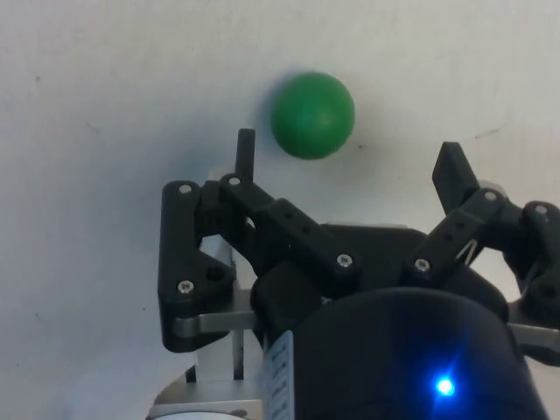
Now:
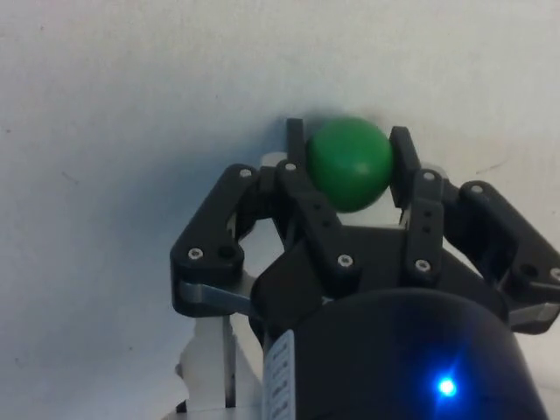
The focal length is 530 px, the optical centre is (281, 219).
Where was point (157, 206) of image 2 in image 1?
[170, 162]
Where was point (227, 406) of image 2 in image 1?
[236, 378]
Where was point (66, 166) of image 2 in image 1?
[87, 117]
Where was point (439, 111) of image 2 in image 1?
[436, 74]
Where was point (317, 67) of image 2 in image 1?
[318, 26]
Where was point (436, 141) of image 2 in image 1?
[434, 105]
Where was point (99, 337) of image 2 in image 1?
[114, 294]
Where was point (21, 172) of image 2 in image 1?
[47, 121]
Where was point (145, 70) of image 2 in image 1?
[160, 24]
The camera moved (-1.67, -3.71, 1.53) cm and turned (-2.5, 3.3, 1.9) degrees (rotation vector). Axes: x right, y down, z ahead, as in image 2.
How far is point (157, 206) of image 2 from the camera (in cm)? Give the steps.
Same point in image 1: (170, 162)
Lens distortion: small
With the camera's turn undone = (170, 162) rotated by (2.5, -3.3, -1.9) degrees = (135, 142)
Parallax in y = 142 - 206 = -64 px
Pixels from centre = 142 - 219 = -77 px
Depth = (focal length * move down - pixels from centre * move ahead) / parallax = (530 * (-3.71) - (-77) * 1.53) / (-64) = (-1966.3 - (-117.81)) / (-64) = -1848.49 / (-64) = 28.9 cm
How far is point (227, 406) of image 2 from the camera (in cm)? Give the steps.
Same point in image 1: (236, 378)
Lens distortion: small
With the camera's turn undone = (236, 378) rotated by (2.5, -3.3, -1.9) degrees = (211, 356)
Parallax in y = 356 - 406 = -50 px
Pixels from centre = 356 - 219 = 137 px
Depth = (focal length * move down - pixels from centre * move ahead) / parallax = (530 * (-3.71) - 137 * 1.53) / (-50) = (-1966.3 - 209.61) / (-50) = -2175.91 / (-50) = 43.5 cm
